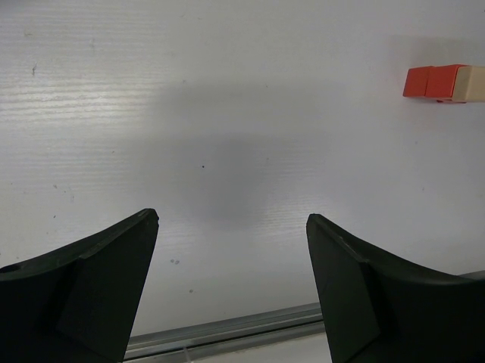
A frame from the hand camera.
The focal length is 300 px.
1. What gripper opening do I need for the red-orange block seen at (417,81)? In centimetres, please. Just the number.
2.2
2. So how far away from us is the tan block seen at (468,90) in this picture? In centimetres, please. Just the number.
26.2
3. So how far is the red-orange block seen at (417,81) from the tan block seen at (468,90)? In centimetres, please. Just the number.
5.9
